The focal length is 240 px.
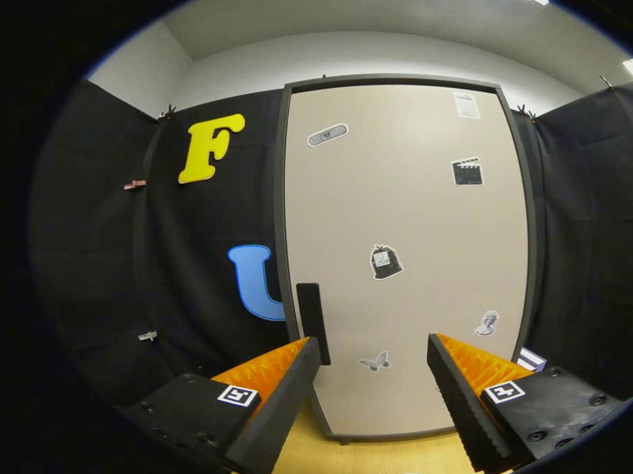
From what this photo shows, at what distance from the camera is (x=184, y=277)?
786 mm

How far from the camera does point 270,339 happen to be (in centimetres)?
76.2

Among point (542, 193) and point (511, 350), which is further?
point (542, 193)

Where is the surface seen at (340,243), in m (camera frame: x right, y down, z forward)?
(0.029, 0.009, 0.293)

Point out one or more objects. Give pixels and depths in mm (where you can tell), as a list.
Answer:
- black vertical handle (312, 321): 302 mm
- beige door (411, 207): 272 mm
- shoe cabinet (404, 251): 275 mm
- yellow wooden floor (367, 460)

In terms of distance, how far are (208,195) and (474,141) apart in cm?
81.1

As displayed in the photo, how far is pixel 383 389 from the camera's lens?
288 mm

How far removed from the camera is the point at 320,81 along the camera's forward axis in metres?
0.298

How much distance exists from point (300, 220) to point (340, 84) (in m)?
0.249

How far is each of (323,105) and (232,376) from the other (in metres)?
0.361

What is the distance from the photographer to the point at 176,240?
792mm

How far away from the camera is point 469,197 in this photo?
25.2 cm

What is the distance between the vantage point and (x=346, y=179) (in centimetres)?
29.0

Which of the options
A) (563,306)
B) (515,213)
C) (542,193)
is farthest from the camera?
(542,193)

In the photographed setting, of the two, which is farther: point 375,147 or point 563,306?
point 563,306

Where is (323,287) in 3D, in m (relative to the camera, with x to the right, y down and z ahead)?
(0.007, 0.074, 0.299)

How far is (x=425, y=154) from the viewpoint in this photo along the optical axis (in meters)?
0.265

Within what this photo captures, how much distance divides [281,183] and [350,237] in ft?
0.404
